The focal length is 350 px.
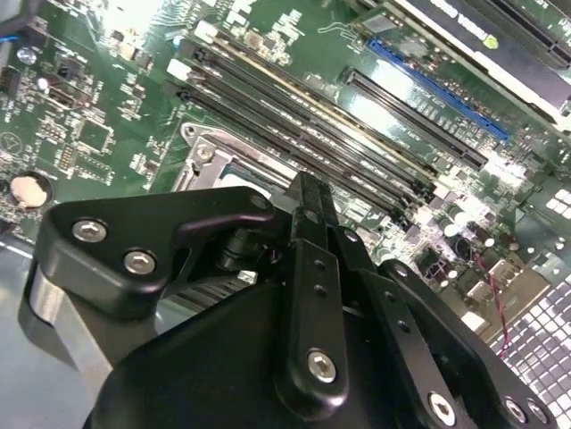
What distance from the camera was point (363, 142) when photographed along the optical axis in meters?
0.197

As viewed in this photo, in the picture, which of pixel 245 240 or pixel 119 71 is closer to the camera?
pixel 245 240

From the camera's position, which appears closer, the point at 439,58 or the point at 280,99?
the point at 439,58

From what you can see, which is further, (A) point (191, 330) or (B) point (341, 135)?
(B) point (341, 135)

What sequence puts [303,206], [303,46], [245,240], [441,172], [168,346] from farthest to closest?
[441,172]
[303,46]
[303,206]
[245,240]
[168,346]

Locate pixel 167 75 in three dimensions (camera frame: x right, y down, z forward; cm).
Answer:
(-6.1, -7.2, 18.4)

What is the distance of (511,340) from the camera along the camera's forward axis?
21.3 centimetres

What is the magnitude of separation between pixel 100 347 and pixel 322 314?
0.142 ft

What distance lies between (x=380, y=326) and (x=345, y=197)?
0.136m

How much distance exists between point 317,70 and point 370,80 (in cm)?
2.8

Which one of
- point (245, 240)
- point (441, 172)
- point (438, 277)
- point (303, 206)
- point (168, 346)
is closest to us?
point (168, 346)

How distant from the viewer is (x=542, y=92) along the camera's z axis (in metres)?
0.119

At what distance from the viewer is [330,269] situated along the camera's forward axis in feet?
0.308

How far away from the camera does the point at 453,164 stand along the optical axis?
0.203 metres

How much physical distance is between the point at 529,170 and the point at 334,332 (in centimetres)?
19.4

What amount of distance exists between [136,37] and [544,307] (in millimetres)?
271

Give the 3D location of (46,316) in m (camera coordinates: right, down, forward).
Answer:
(-0.050, 0.022, 0.073)

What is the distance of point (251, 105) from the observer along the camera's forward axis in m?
0.187

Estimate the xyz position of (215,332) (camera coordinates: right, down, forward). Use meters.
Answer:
(-0.013, 0.023, 0.068)

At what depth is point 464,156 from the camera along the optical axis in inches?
7.51

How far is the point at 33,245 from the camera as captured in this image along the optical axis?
228mm

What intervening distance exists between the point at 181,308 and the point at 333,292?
188 mm

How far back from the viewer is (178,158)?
0.666ft
